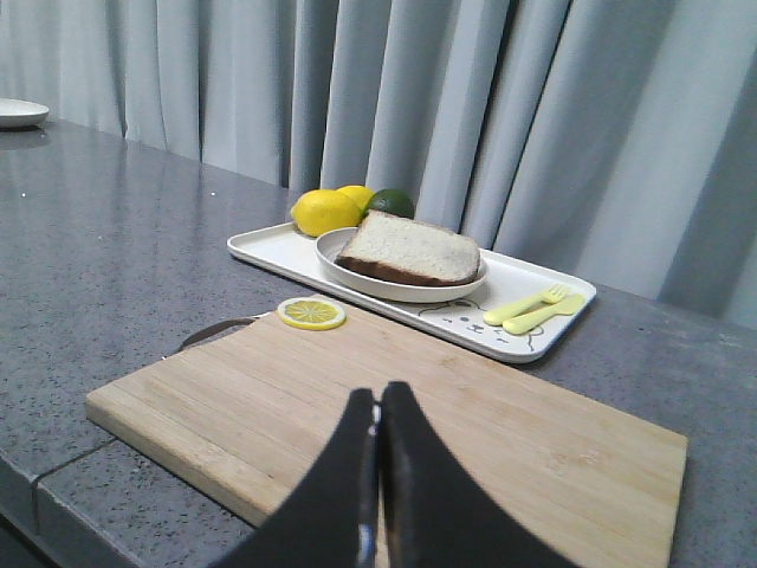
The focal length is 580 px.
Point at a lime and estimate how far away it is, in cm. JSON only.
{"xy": [395, 201], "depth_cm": 76.4}
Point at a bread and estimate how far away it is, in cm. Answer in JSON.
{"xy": [393, 249], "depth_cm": 60.7}
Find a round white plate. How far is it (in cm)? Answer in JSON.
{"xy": [329, 243], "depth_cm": 68.0}
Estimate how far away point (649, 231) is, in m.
0.734
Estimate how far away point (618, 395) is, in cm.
48.2
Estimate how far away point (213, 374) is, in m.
0.397
